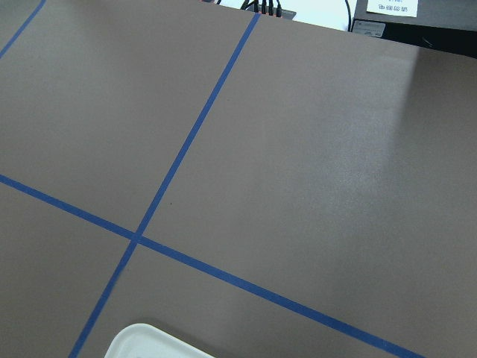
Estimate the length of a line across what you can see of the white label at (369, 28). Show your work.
True size ≈ 4.9 cm
Endpoints: (353, 27), (383, 30)
Size in pixels = sqrt((383 - 353)^2 + (30 - 27)^2) = 30 px
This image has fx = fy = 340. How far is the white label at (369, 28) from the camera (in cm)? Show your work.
Depth = focal length * true size / size in pixels = 340 * 4.9 / 30 = 55.5 cm
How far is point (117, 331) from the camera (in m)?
0.395
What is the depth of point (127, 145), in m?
0.492
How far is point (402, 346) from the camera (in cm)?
35.4
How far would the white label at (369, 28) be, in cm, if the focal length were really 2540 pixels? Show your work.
Depth = focal length * true size / size in pixels = 2540 * 4.9 / 30 = 414.9 cm
